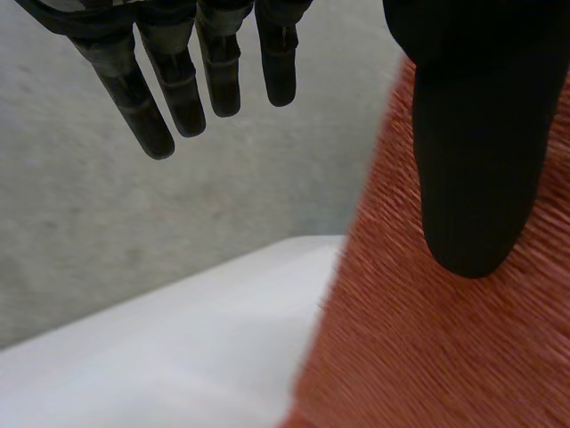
<question>Tell me the distance from the viewpoint to the point at x=50, y=198. [cm] Tell me briefly.</question>
<answer>51.8 cm or so.</answer>
<question>Range to the point at x=338, y=86 in cm? Tell me briefly.</question>
<answer>115.9 cm, roughly.</answer>
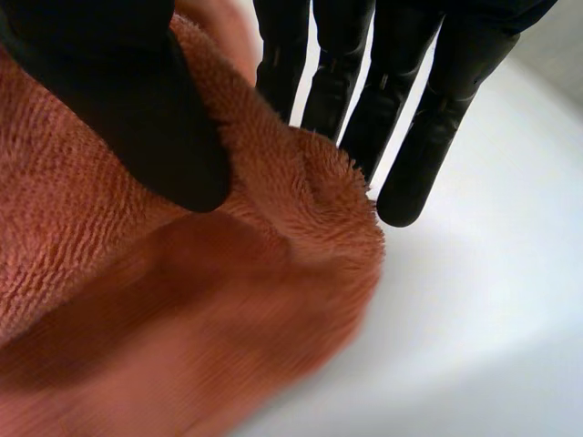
<question>Tell me the distance from the viewpoint to the point at x=444, y=377. [cm] Tell me briefly.</question>
<answer>28.5 cm or so.</answer>
<question>Range to the point at x=473, y=401 in cm? Tell me briefly.</question>
<answer>27.7 cm, roughly.</answer>
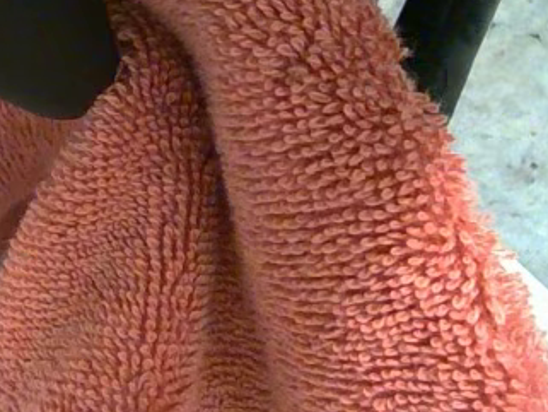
<question>Tell me the distance from the viewpoint to the point at x=495, y=28. [cm] Tell me briefly.</question>
<answer>63.9 cm or so.</answer>
<question>Range to the point at x=473, y=100 in cm? Tell me briefly.</question>
<answer>66.1 cm, roughly.</answer>
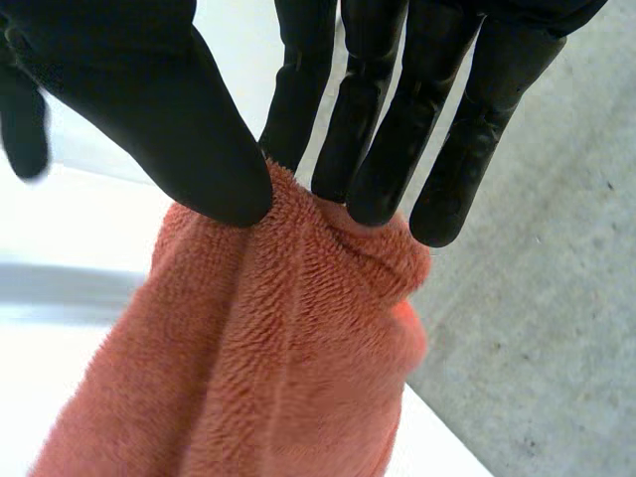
<question>Tell me the distance from the viewpoint to the point at x=456, y=95. [cm] Tell me briefly.</question>
<answer>68.9 cm or so.</answer>
<question>Range to the point at x=519, y=425 in cm? Tell me briefly.</question>
<answer>55.8 cm, roughly.</answer>
